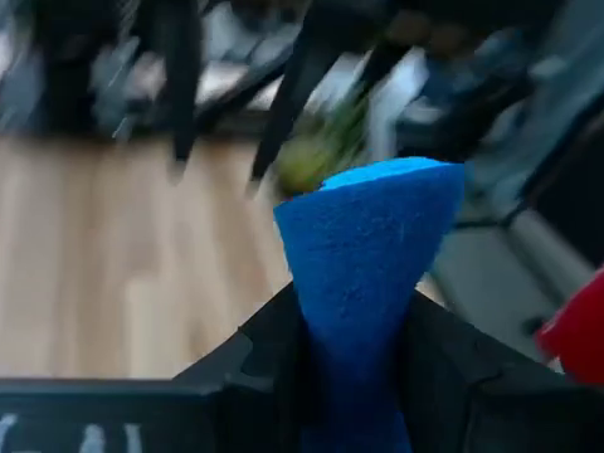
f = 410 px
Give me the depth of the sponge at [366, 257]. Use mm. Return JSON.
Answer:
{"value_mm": 79}
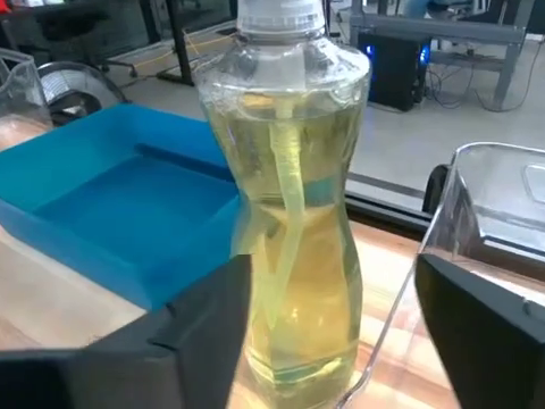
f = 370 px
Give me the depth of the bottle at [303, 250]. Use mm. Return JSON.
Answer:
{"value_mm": 143}
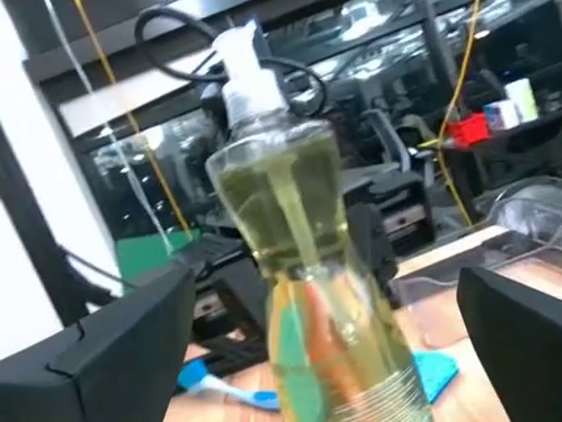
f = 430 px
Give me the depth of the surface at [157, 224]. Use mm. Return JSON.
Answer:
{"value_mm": 3796}
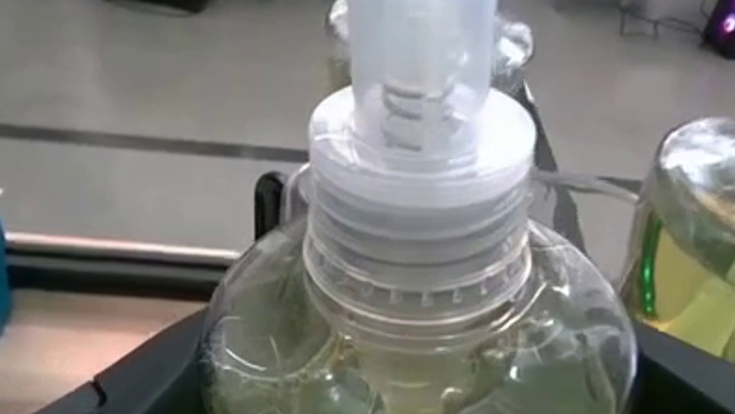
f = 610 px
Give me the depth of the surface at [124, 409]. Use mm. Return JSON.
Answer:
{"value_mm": 65}
